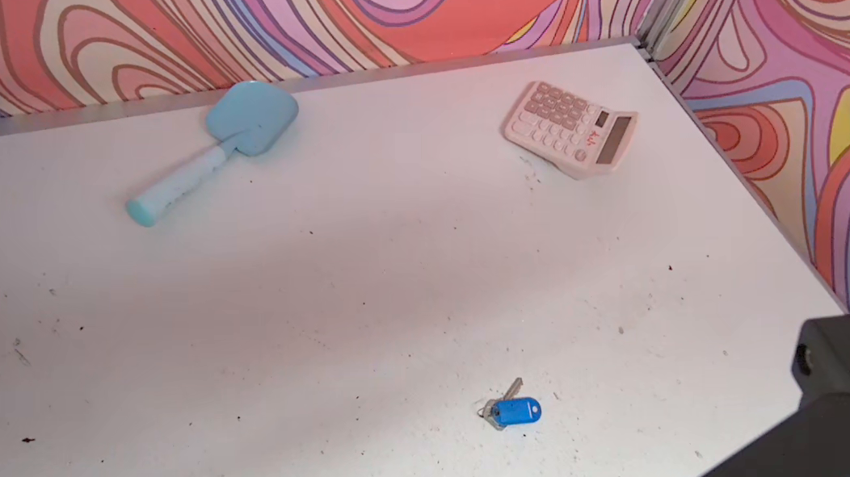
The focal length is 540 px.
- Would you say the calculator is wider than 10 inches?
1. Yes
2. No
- 2
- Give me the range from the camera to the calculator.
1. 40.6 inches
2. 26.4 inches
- 2
